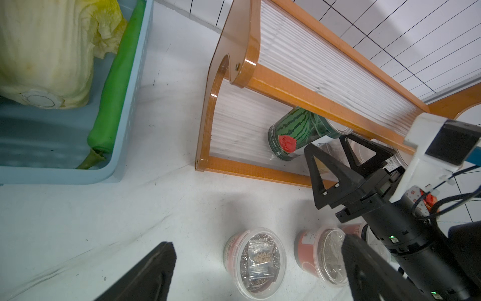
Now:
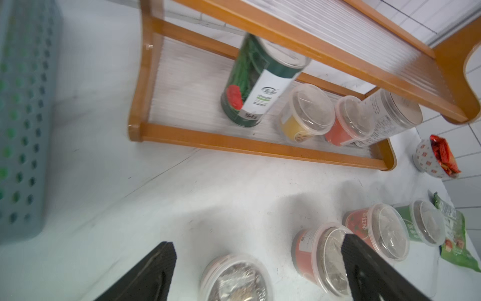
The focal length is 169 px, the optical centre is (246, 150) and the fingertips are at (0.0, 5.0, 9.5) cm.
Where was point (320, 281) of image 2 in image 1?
[318, 269]
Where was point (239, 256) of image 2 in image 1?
[263, 229]
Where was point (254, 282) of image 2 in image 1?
[272, 251]
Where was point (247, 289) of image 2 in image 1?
[267, 254]
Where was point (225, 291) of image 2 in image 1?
[252, 251]
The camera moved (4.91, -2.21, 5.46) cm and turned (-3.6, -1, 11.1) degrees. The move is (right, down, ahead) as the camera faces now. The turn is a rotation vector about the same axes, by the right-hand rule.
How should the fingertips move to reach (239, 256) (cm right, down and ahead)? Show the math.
Same point in image 1: (263, 229)
Lens distortion: small
Without the rotation = (263, 229) rotated by (3.6, 1, -11.1) degrees = (279, 212)
Disparity in y = 212 - 256 = -44 px
Pixels from centre = 212 - 150 = 62 px
Depth = (focal length × move down - pixels from centre × move ahead) / disparity = (169 × (-2.21) - 62 × 5.46) / (-44) = (-373.49 - 338.52) / (-44) = -712.01 / (-44) = 16.2 cm
Right of the camera ≈ -0.7 cm
Down from the camera ≈ 9.5 cm
From the fingertips = (right, down, depth) - fingertips = (-0.7, 9.5, 16.2) - (0.0, 5.0, 9.5) = (-0.7, 4.5, 6.7) cm
Is that point where the fingertips would close? no
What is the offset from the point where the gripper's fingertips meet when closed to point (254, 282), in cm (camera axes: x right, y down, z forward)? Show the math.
Same point in image 1: (272, 251)
Lens distortion: small
Without the rotation = (272, 251) rotated by (3.6, 1, -11.1) degrees = (292, 231)
Disparity in y = 231 - 282 = -51 px
Pixels from centre = 231 - 150 = 81 px
Depth = (focal length × move down - pixels from centre × move ahead) / disparity = (169 × (-2.21) - 81 × 5.46) / (-51) = (-373.49 - 442.26) / (-51) = -815.75 / (-51) = 16.0 cm
Right of the camera ≈ 0.8 cm
Down from the camera ≈ 11.7 cm
From the fingertips = (right, down, depth) - fingertips = (0.8, 11.7, 16.0) - (0.0, 5.0, 9.5) = (0.8, 6.7, 6.5) cm
Is that point where the fingertips would close? no
